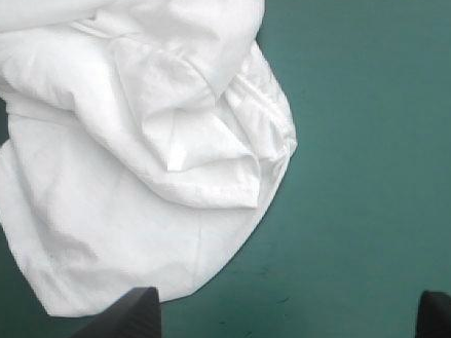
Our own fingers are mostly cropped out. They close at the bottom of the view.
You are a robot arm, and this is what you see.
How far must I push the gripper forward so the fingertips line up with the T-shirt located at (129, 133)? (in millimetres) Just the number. 233
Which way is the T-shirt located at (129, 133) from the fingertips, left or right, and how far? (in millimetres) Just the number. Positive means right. -106
